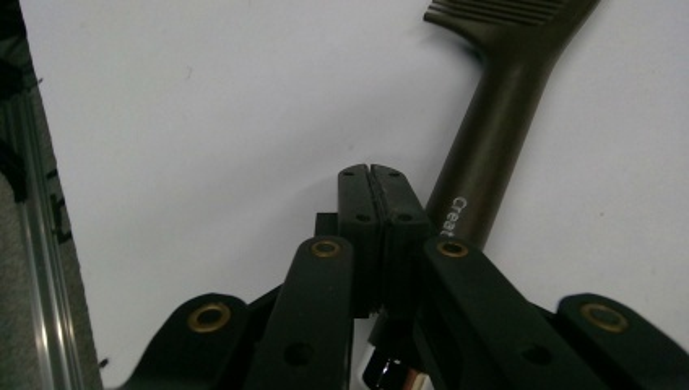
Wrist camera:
Input: Would you say point <567, 179> lies more than 45 mm from where the camera is? Return JSON.
Output: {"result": true}
Input: Checking: how far is point <130, 343> from my camera right now? Use millimeters. Return JSON.
Output: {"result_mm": 117}
Input: Point <649, 160> or point <98, 49>: which one is nearer the camera? Return JSON.
Output: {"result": "point <649, 160>"}
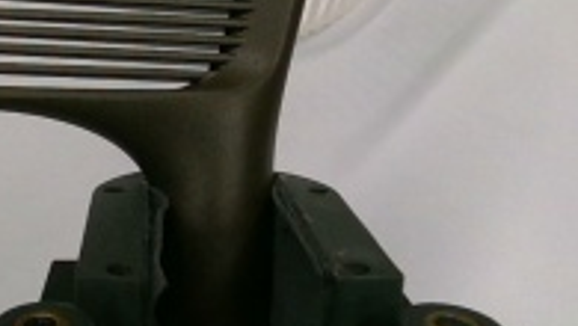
Input: Would you say point <78, 40> lies more than 50 mm from where the camera is? Return JSON.
Output: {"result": true}
Input: Checking: how far is point <87, 303> from my camera right now? Use millimeters. Return JSON.
Output: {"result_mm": 74}
Input: Point <182, 125> or point <490, 117>: which one is nearer the camera? Return JSON.
Output: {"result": "point <182, 125>"}
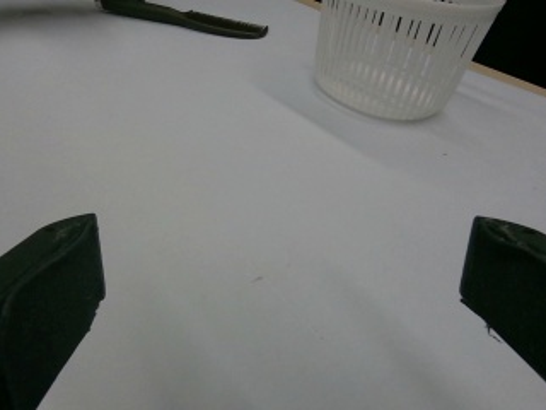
Input: Would you say point <415, 164> lies more than 190 mm from where the camera is? Return JSON.
Output: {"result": true}
Input: Checking: how far is point <178, 332> from my camera right now? Use millimeters. Return JSON.
Output: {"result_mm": 160}
Input: Point <355, 207> or point <534, 316>: which one is nearer the camera? Return JSON.
Output: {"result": "point <534, 316>"}
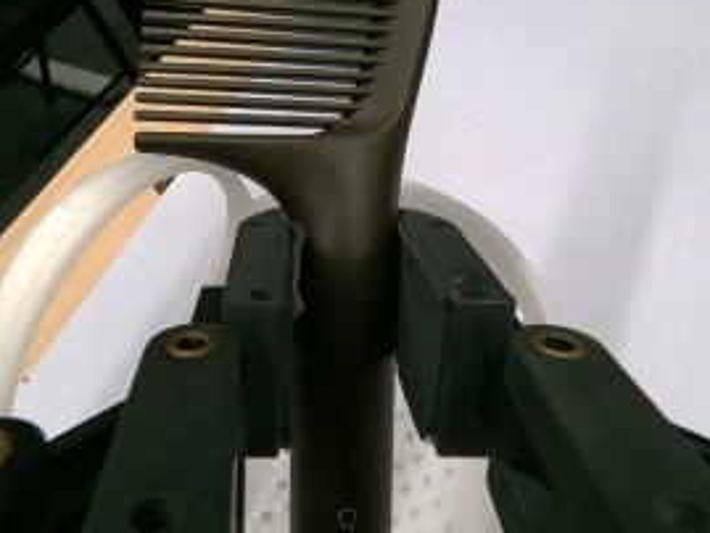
Input: Would you say point <489, 88> lies more than 410 mm from where the camera is? Return JSON.
Output: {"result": false}
Input: Checking: how far is point <281, 170> from my camera right now? Use millimeters. Return JSON.
Output: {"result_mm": 97}
Input: Point <170, 389> or point <48, 162>: which one is nearer the camera? Return JSON.
Output: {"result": "point <170, 389>"}
